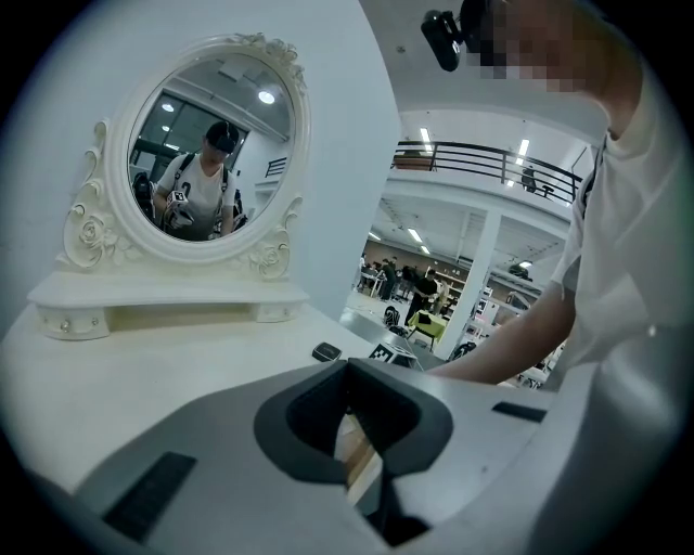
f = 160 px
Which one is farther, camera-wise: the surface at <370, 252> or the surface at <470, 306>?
surface at <370, 252>
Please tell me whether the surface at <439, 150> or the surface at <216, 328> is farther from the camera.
surface at <439, 150>
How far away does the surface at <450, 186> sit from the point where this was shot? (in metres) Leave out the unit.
2.04
